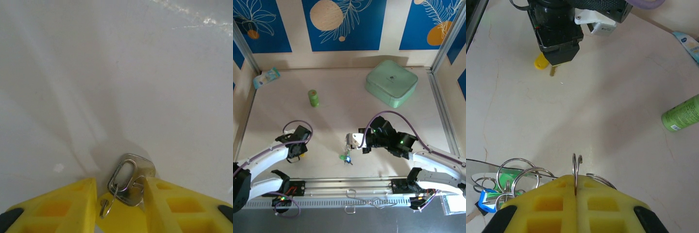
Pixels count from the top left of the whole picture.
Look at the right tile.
1. The blue key @ (486, 201) or the spot at pixel (578, 63), farther from camera?
I'd go with the spot at pixel (578, 63).
2. Need depth of the spot at pixel (590, 170) from the camera.
Approximately 302 mm.
3. Distance of the spot at pixel (637, 142) from the lens?
376 mm from the camera.
4. camera to the spot at pixel (638, 124) distance pls
I'd estimate 399 mm.
5. Is it the case that the spot at pixel (625, 187) lies farther from the camera than the spot at pixel (686, 25)? Write 1 for yes and 0 for no.
0
